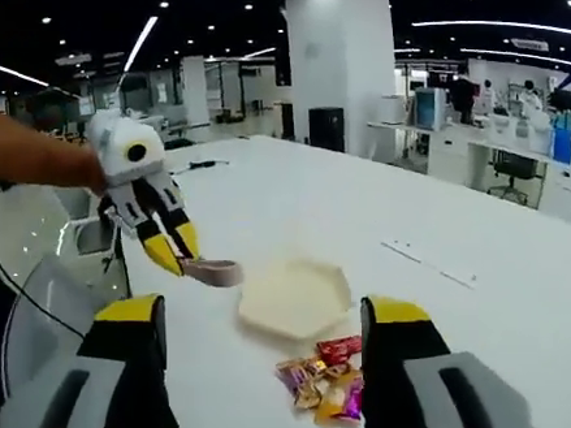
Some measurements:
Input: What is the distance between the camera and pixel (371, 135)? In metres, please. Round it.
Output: roughly 3.28 metres
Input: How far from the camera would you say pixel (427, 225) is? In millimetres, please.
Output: roughly 746 millimetres
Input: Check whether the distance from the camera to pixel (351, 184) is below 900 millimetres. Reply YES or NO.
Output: NO
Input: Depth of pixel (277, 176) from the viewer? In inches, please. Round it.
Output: roughly 48 inches
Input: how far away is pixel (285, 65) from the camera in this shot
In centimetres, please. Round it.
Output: roughly 365 centimetres
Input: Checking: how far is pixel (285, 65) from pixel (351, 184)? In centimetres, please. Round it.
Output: roughly 330 centimetres
